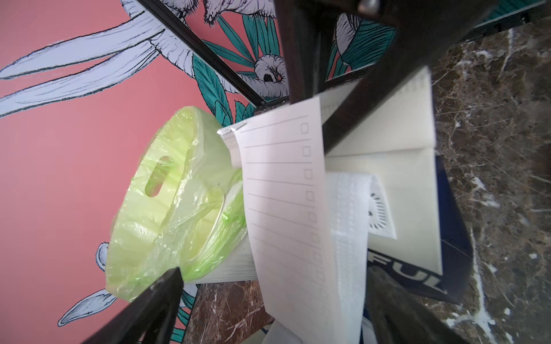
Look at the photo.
What is the distance between point (95, 316) and point (98, 71), measured point to point in millimetres? Roughly is fine. Spell it out.

Five hundred fifty-seven millimetres.

Need depth of point (107, 136) from the camera. (in millimetres) Roughly is fine. Spell it out.

Four hundred eighty-eight millimetres.

Find the distance between point (98, 71) and the camera. (in millimetres) Roughly is fine. Spell it out.

Four hundred eighty millimetres.

Can you tell if point (273, 148) is closer to the camera than point (45, 36)?

Yes.

